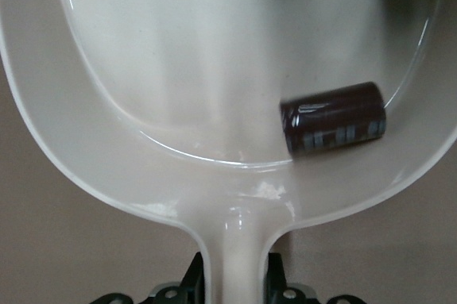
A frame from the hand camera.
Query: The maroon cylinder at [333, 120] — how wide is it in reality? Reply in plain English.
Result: 34 mm
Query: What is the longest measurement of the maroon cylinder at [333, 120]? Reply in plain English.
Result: About 56 mm, I think.
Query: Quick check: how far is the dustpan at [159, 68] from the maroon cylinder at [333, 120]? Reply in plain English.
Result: About 106 mm apart.
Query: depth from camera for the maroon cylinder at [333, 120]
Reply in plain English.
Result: I'd say 171 mm.
